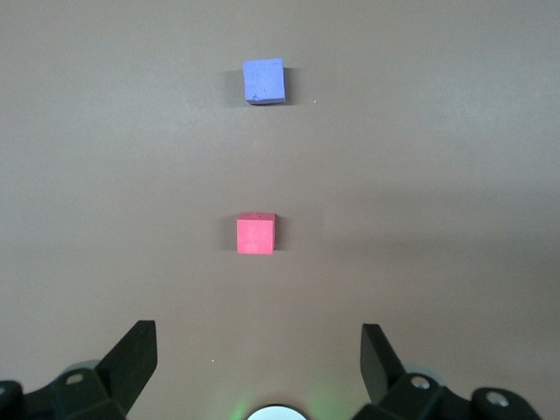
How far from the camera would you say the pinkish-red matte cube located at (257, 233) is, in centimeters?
Approx. 58.0cm
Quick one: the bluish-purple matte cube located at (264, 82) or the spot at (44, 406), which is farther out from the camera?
The bluish-purple matte cube located at (264, 82)
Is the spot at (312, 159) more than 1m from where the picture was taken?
No
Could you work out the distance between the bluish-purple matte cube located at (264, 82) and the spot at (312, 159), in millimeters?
Approx. 155mm
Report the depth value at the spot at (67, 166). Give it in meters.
Approx. 0.629m
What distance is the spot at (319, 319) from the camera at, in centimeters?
Approx. 66.6cm
